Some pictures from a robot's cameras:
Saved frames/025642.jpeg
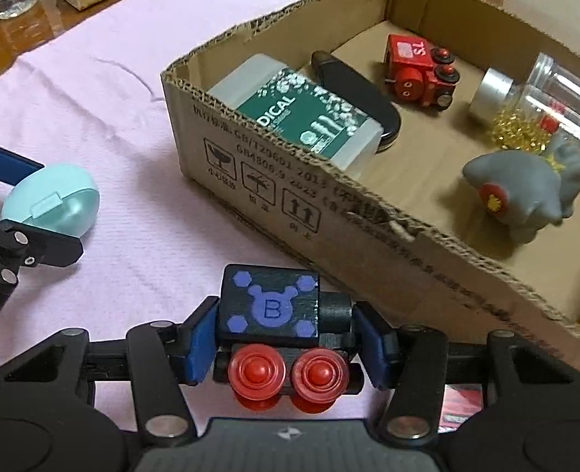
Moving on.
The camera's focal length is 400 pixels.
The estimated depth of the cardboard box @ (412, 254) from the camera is 150 mm.
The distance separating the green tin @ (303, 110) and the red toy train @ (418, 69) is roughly 111 mm.
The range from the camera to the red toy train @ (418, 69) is 252 mm.
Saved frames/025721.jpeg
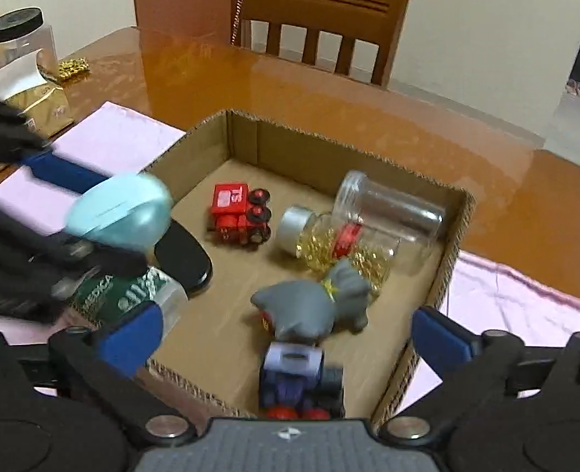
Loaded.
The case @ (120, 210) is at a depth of 189 mm.
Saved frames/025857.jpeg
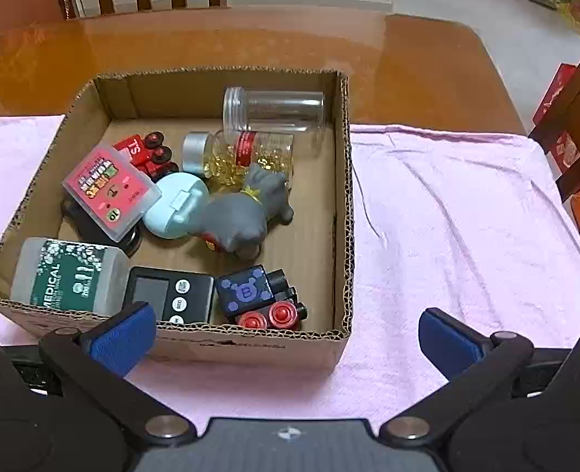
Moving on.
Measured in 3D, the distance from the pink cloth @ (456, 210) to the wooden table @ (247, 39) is 352 mm.
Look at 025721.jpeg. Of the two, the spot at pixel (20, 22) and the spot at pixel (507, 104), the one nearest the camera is the spot at pixel (20, 22).
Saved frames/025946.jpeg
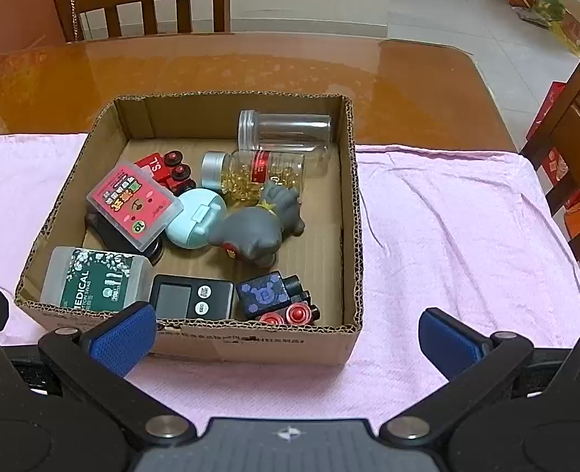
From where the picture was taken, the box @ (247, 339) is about 262 mm away.
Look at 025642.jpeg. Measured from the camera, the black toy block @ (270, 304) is 124 mm away.
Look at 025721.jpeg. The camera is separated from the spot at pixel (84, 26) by 1244 mm.
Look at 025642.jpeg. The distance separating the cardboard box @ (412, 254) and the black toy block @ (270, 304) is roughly 60 mm.
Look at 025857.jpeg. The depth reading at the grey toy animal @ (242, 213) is 284 mm.
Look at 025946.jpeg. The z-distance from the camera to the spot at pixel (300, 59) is 555 mm.
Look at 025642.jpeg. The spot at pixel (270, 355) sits 114 mm from the camera.
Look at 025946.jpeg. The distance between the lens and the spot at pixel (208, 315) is 311 mm.
